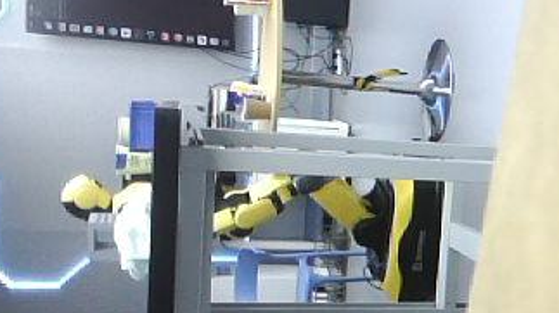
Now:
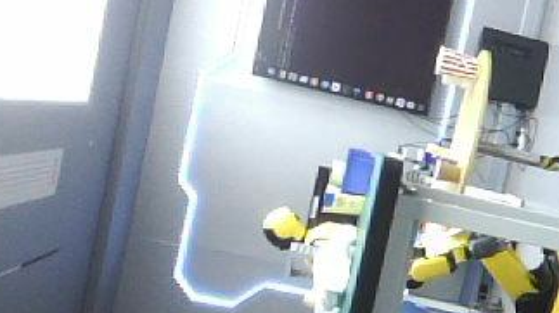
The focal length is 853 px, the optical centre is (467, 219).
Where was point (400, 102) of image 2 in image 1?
[202, 40]
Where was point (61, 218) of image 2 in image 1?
out of view
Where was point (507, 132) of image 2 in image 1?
[324, 56]
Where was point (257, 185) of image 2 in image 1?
[56, 153]
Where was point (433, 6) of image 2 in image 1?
out of view
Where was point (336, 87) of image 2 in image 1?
[126, 33]
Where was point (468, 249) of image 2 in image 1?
[292, 187]
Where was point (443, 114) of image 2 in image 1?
[252, 47]
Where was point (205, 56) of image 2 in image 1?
out of view
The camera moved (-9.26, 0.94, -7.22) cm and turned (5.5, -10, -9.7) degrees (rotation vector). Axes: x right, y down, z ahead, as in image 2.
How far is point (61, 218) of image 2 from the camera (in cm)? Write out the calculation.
In image 1: out of view, so can't triangulate
Estimated depth ≈ 567.2 cm
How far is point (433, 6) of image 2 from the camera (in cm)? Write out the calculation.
In image 1: out of view, so can't triangulate
Estimated depth ≈ 644.0 cm
